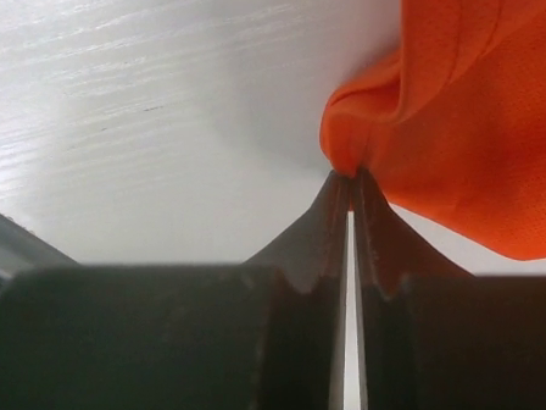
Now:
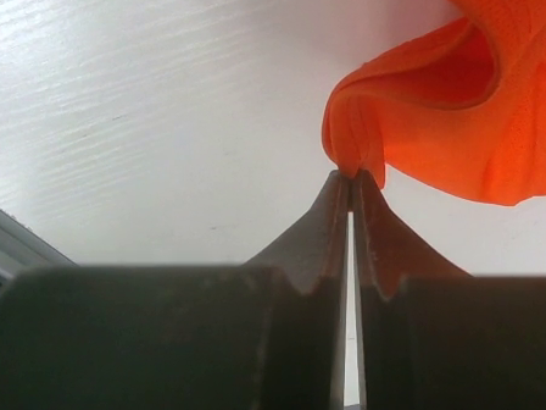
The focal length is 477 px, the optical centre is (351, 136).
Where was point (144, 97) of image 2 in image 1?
[193, 82]
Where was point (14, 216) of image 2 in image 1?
[10, 218]
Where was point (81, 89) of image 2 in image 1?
[97, 65]
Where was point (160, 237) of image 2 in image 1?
[199, 254]
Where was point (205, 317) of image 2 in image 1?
on the gripper
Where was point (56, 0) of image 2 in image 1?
out of view
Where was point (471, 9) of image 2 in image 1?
moved
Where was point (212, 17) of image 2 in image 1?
out of view
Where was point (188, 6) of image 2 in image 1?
out of view
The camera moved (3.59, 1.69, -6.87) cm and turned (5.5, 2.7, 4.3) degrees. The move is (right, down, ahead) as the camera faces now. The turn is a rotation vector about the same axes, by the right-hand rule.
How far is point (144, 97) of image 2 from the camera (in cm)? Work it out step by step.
Match in image 1: (193, 82)
Lens distortion: small
With the camera's turn undone = (193, 82) rotated by (-5.5, -2.7, -4.3) degrees = (167, 140)
Shift in y = 140 - 97 = 43 px
Pixels from centre = 140 - 136 = 4 px
Depth = (focal length * move down - pixels from centre * move ahead) / shift = (477 * 1.69 - 4 * (-6.87)) / 43 = (806.13 - (-27.48)) / 43 = 833.61 / 43 = 19.4 cm
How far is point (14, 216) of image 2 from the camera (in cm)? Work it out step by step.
Match in image 1: (10, 218)
Lens distortion: small
With the camera's turn undone = (10, 218) rotated by (-5.5, -2.7, -4.3) degrees = (-25, 298)
Shift in y = 298 - 216 = 82 px
Pixels from centre = 298 - 136 = 162 px
Depth = (focal length * move down - pixels from centre * move ahead) / shift = (477 * 1.69 - 162 * (-6.87)) / 82 = (806.13 - (-1112.94)) / 82 = 1919.07 / 82 = 23.4 cm
